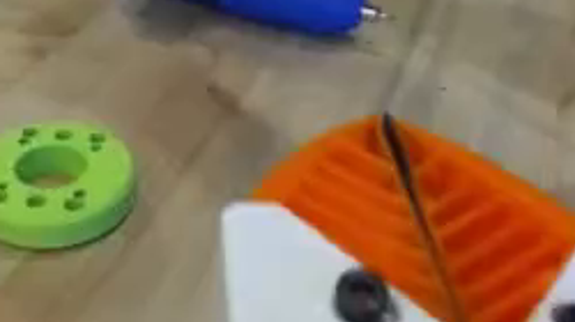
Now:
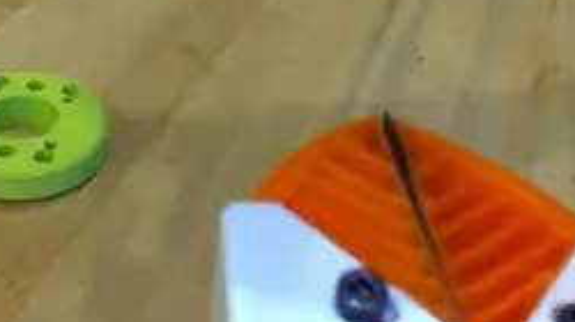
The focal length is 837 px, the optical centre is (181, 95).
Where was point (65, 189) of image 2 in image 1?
[95, 236]
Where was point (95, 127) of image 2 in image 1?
[123, 174]
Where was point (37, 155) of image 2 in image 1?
[67, 203]
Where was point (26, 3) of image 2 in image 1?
[53, 53]
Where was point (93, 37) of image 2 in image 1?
[118, 83]
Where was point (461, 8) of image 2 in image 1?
[483, 35]
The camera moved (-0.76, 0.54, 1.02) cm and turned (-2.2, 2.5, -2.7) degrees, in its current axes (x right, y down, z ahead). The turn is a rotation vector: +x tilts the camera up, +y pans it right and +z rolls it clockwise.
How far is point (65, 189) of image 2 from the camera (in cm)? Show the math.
Match in image 1: (95, 236)
Lens distortion: small
Corrected for the turn = (95, 236) rotated by (2.2, -2.5, 2.7) degrees = (53, 199)
Disparity in x = 53 − 65 = -12 px
Pixels from centre = 53 − 181 = -128 px
Depth = (focal length × move right − pixels from centre × move ahead) ÷ disparity = (837 × (-0.76) − (-128) × 1.02) ÷ (-12) = (-636.12 − (-130.56)) ÷ (-12) = -505.56 ÷ (-12) = 42.1 cm
